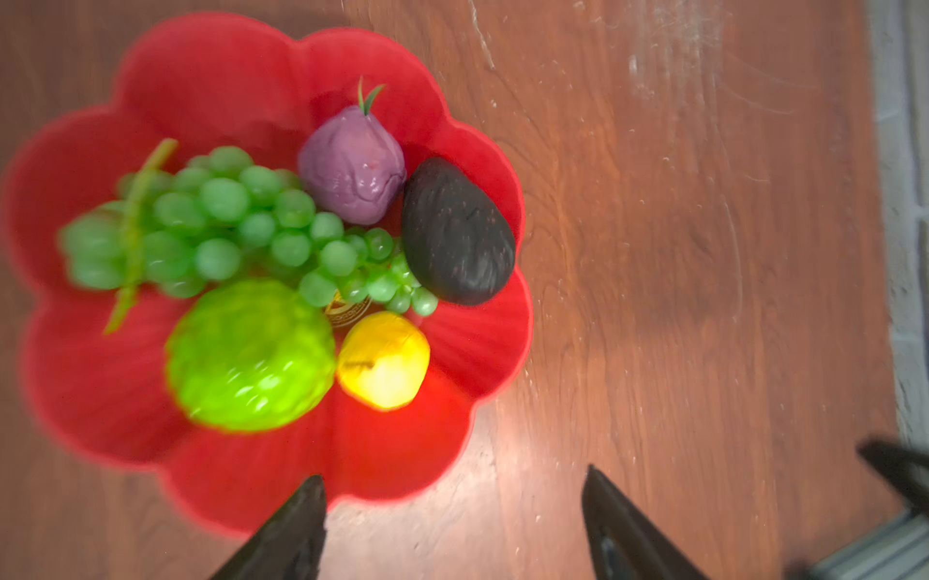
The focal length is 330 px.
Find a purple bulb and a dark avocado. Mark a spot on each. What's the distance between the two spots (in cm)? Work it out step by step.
Purple bulb: at (350, 162), depth ~ 16.9 cm
Dark avocado: at (459, 242), depth ~ 16.4 cm
Gap in the image plane ~ 7.0 cm
Depth gap = 16.9 - 16.4 = 0.5 cm
Straight-line distance = sqrt(gap in the image plane**2 + depth gap**2) = sqrt(7.0**2 + 0.5**2) = 7.0 cm
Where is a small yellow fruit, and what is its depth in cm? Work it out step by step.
Location: (382, 363)
Edge pixels: (344, 341), (423, 379)
Span in pixels = sqrt((423 - 344)**2 + (379 - 341)**2) = 88 px
Physical span ~ 5.1 cm
Distance from the camera = focal length * physical span / span in pixels = 330 * 5.1 / 88 = 19.1 cm
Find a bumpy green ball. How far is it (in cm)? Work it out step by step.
Location: (249, 349)
Edge pixels: (247, 279), (253, 431)
Span in pixels = sqrt((253 - 247)**2 + (431 - 279)**2) = 152 px
Physical span ~ 7.1 cm
Distance from the camera = focal length * physical span / span in pixels = 330 * 7.1 / 152 = 15.4 cm
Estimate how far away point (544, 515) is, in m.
0.266
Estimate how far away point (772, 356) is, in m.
0.336
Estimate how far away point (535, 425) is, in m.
0.264
